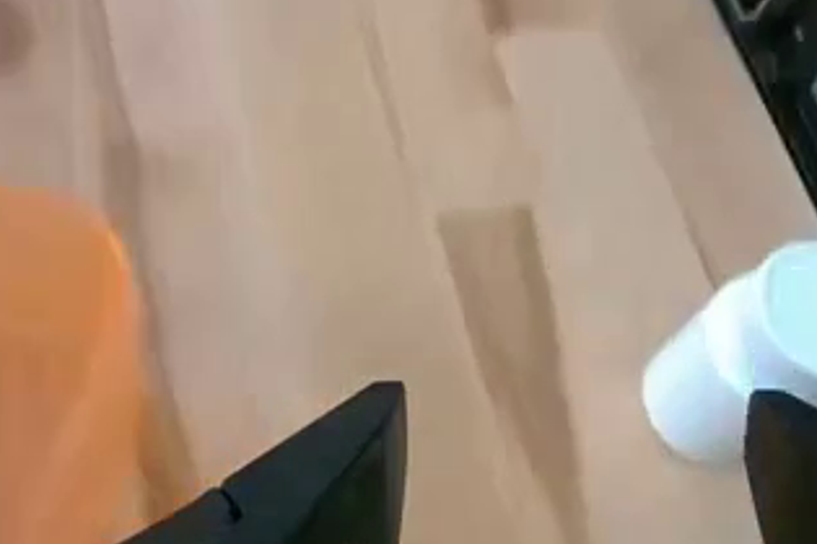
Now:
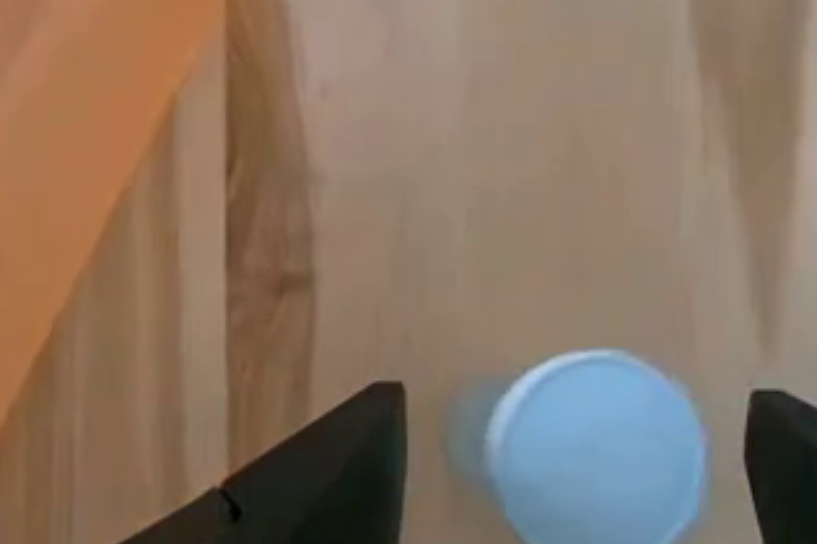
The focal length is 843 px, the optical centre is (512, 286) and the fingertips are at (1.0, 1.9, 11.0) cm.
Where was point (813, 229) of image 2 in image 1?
[599, 484]
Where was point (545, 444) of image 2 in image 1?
out of view
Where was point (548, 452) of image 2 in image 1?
out of view
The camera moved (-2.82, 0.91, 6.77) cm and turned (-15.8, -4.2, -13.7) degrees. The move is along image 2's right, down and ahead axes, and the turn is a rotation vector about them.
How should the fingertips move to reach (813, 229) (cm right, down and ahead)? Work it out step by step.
Match in image 1: (599, 484)
Lens distortion: small
With the camera's turn undone = (599, 484) rotated by (15.8, 4.2, 13.7) degrees = (637, 273)
Shift in x = 637 − 813 = -176 px
Pixels from centre = 637 − 512 = 125 px
Depth = (focal length × move right − pixels from centre × move ahead) / shift = (843 × (-2.82) − 125 × 6.77) / (-176) = (-2377.26 − 846.25) / (-176) = -3223.51 / (-176) = 18.3 cm
Right of the camera = (x − centre x) × depth / focal length = (813 − 512) × 18.3 / 843 = 6.5 cm
Down from the camera = (y − centre y) × depth / focal length = (229 − 286) × 18.3 / 843 = -1.2 cm
Offset = (right, down, depth) − fingertips = (6.5, -1.2, 18.3) − (1.0, 1.9, 11.0) = (5.5, -3.1, 7.3) cm
Between the fingers? no
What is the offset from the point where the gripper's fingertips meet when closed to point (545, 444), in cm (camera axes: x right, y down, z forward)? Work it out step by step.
Match in image 1: out of view, so can't triangulate
Depth by eye ≈ 10.3 cm
Right of the camera = (x − centre x) × depth / focal length = (545 − 512) × 10.3 / 843 = 0.4 cm
Down from the camera = (y − centre y) × depth / focal length = (444 − 286) × 10.3 / 843 = 1.9 cm
Offset = (right, down, depth) − fingertips = (0.4, 1.9, 10.3) − (1.0, 1.9, 11.0) = (-0.6, 0.0, -0.7) cm
Between the fingers? yes
